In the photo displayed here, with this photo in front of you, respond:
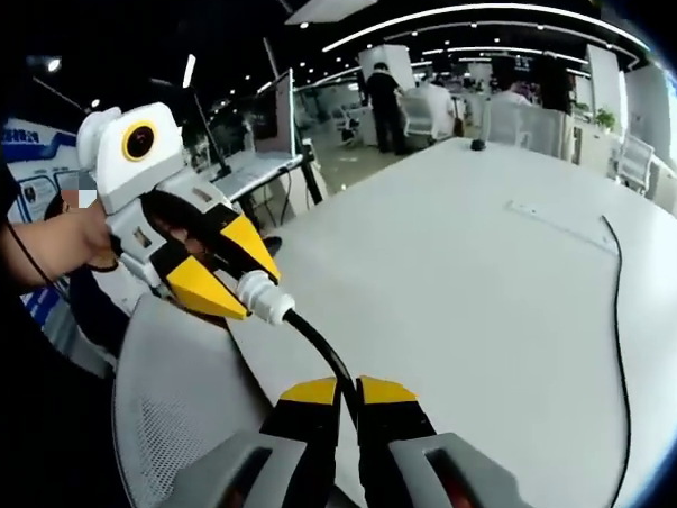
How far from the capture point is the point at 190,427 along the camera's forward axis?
6.46 inches

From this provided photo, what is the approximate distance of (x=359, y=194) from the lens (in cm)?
64.8

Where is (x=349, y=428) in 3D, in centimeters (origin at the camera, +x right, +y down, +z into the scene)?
(1.2, 18.4, 20.3)

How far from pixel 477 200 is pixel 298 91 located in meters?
5.414

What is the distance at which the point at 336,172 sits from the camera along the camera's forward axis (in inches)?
131.68

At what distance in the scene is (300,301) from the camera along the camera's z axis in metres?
0.380

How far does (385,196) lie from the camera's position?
0.606 m

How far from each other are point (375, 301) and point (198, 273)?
0.266 meters

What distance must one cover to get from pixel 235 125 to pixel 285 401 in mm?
5562

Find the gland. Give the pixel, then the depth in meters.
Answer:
[270,301], 0.114 meters

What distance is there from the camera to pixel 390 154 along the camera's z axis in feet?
11.249

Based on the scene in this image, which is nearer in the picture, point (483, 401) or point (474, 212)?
point (483, 401)

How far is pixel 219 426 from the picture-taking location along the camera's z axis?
7.61 inches

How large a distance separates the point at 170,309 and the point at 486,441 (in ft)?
1.460

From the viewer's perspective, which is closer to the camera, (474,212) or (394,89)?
(474,212)

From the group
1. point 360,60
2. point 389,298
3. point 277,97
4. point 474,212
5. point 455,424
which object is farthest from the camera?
point 360,60

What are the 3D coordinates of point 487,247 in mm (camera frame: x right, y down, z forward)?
(260, -13, 358)

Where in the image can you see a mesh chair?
(186, 427)

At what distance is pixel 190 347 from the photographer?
0.271 meters
